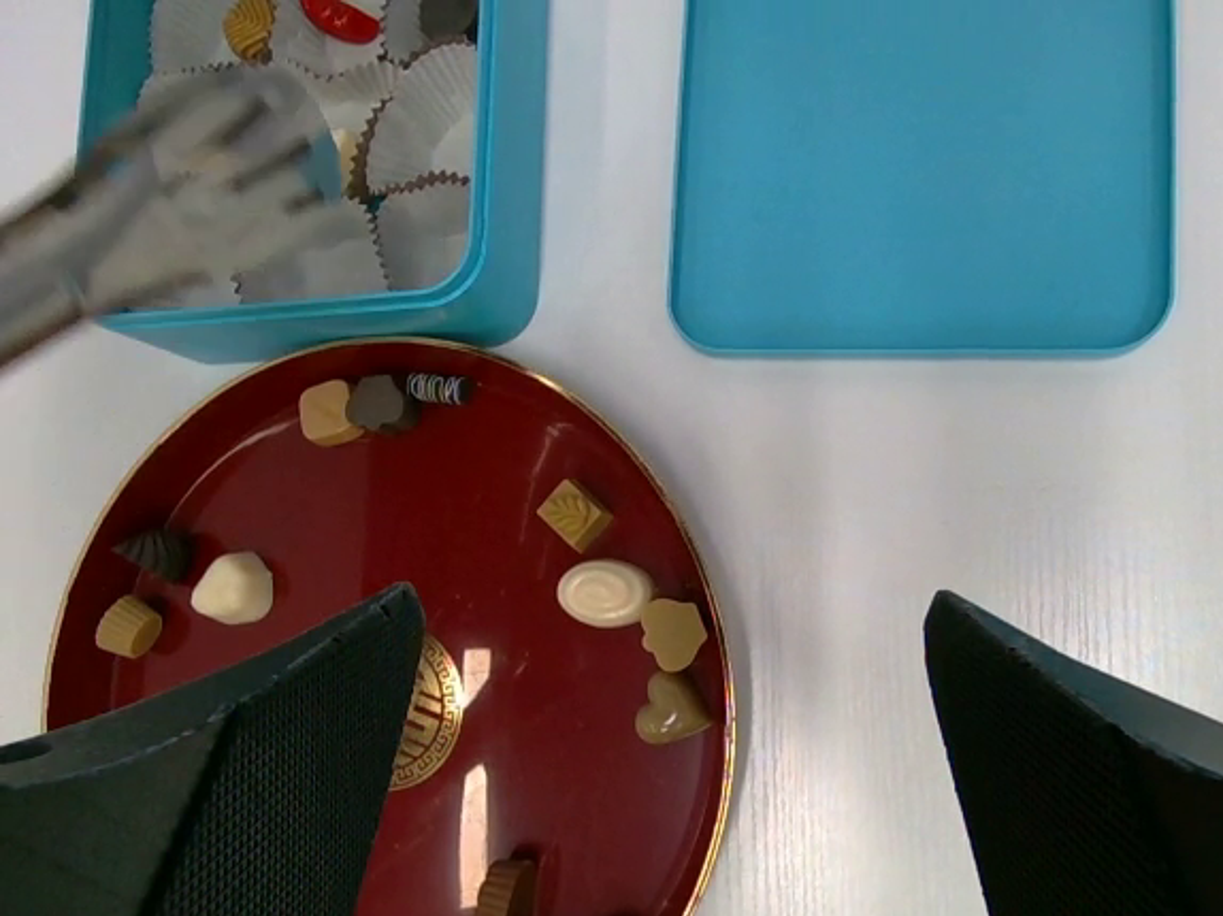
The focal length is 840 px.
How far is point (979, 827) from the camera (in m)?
0.123
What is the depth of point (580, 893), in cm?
32.2
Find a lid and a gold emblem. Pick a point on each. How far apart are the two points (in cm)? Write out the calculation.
Lid: pixel (917, 175), depth ~ 32.9 cm
Gold emblem: pixel (433, 714), depth ~ 34.4 cm
Offset across the image ~ 29.3 cm
Depth offset = 34.4 - 32.9 = 1.5 cm
Total distance = sqrt(offset across the image**2 + depth offset**2) = sqrt(29.3**2 + 1.5**2) = 29.3 cm
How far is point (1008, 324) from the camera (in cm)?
31.6
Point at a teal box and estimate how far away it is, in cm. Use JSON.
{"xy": [484, 303], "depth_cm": 32.4}
